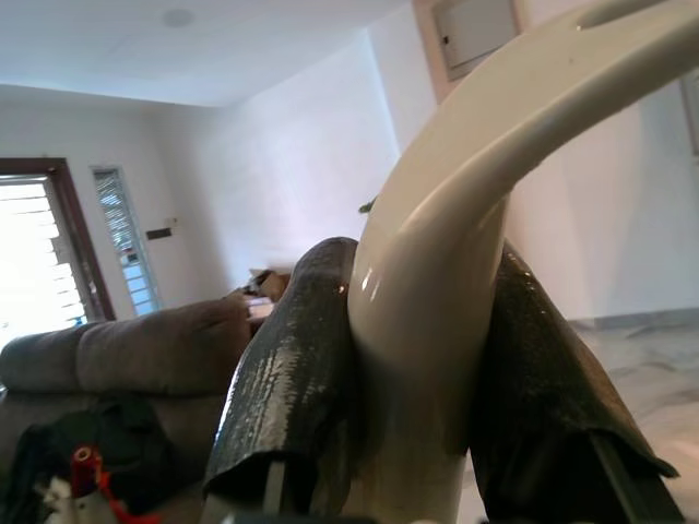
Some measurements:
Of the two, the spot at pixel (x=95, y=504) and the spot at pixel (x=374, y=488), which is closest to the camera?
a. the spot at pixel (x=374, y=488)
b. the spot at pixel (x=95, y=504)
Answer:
a
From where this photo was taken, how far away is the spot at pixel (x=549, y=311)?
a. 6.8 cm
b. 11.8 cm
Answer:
a
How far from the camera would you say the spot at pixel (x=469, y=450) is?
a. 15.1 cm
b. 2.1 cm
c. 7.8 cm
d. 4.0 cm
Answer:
c
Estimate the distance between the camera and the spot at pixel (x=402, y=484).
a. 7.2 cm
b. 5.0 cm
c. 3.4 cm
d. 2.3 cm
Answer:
a
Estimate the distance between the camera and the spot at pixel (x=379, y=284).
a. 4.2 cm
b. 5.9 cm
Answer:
b
